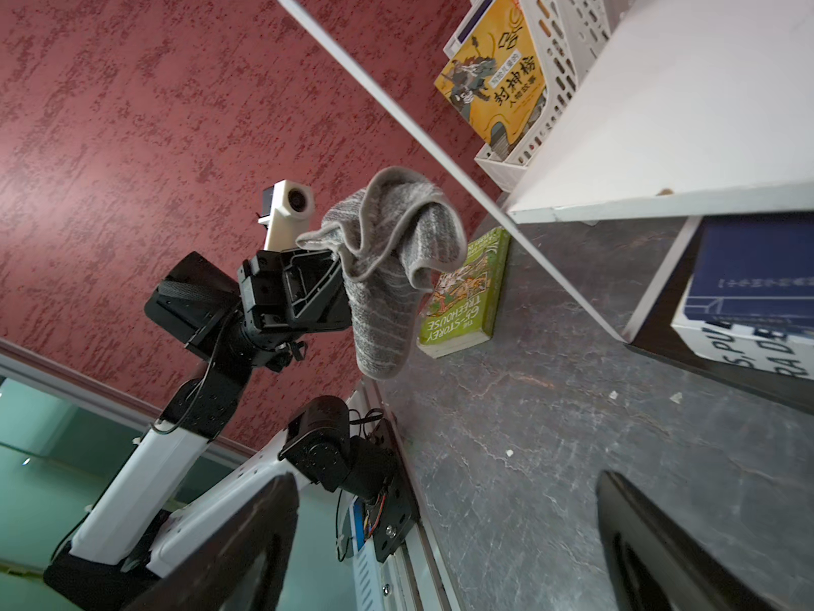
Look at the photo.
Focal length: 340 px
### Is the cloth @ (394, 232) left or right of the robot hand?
Left

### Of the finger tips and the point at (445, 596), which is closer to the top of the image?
The finger tips

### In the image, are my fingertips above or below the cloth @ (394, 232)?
Below

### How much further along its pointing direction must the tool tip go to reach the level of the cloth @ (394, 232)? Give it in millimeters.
192mm

